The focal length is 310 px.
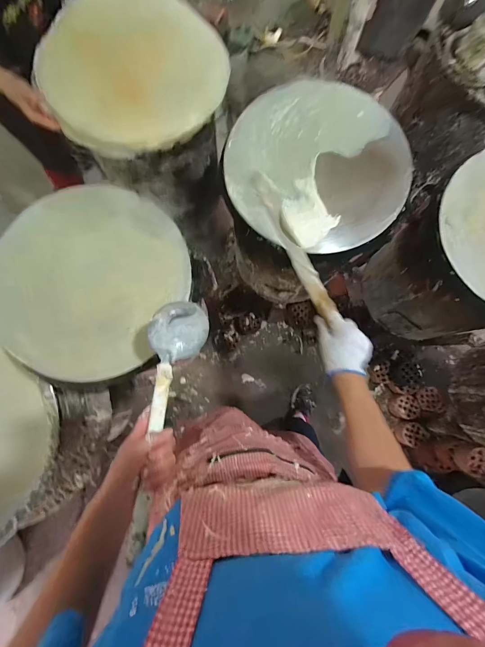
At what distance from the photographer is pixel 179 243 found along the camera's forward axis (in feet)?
2.068

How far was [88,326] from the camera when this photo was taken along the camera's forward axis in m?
0.620

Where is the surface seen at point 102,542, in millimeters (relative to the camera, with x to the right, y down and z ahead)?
(-163, 255, 361)

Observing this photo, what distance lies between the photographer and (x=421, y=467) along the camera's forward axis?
4.083 feet

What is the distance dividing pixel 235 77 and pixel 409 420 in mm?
1643

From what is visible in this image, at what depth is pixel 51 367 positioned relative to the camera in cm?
58.5

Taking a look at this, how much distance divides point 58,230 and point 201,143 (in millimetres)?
435

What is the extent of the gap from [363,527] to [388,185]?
2.083ft

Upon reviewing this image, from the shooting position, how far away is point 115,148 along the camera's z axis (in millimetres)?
684

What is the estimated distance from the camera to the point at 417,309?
860mm

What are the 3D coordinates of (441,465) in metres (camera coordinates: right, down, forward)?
(0.730, 0.519, 1.135)

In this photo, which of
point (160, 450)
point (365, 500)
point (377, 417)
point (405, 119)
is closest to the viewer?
point (365, 500)

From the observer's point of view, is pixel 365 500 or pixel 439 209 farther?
pixel 439 209

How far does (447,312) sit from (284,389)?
2.400ft

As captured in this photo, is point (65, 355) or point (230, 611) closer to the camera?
point (230, 611)

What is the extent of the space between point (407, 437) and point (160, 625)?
1.315 meters

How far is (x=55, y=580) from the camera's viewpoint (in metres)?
0.325

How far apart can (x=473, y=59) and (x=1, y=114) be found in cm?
131.6

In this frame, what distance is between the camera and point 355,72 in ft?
5.574

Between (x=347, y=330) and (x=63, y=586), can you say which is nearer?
(x=63, y=586)

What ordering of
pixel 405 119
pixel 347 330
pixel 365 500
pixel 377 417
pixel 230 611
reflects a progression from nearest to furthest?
pixel 230 611 → pixel 365 500 → pixel 377 417 → pixel 347 330 → pixel 405 119

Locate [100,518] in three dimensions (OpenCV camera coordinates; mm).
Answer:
(-166, 228, 362)

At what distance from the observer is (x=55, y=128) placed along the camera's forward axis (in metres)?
0.673
